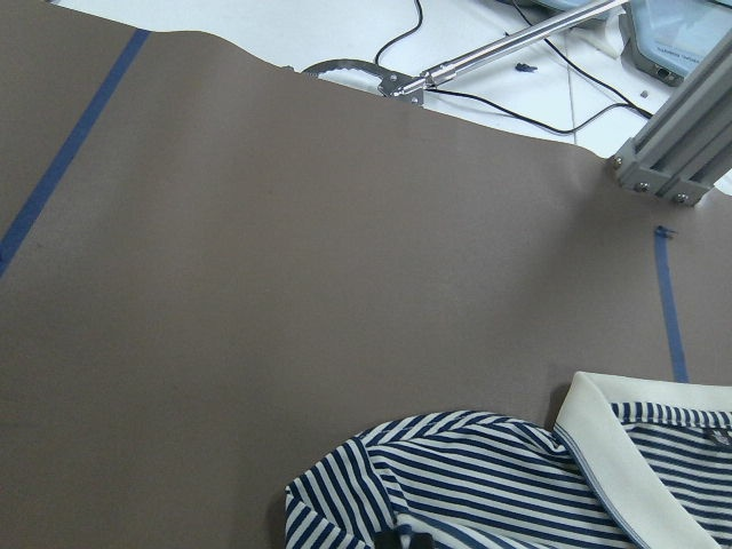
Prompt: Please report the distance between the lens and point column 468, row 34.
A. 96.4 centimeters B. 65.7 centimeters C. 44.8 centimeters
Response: B

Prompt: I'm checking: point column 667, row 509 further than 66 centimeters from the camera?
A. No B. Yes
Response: A

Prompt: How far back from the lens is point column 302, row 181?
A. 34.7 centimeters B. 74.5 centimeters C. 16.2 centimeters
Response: A

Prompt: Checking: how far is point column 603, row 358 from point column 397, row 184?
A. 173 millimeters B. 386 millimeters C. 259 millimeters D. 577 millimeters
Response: A

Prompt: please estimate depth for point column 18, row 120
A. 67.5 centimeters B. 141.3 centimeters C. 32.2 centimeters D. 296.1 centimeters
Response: C

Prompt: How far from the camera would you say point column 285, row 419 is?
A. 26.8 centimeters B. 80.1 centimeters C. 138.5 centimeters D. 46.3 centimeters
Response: A

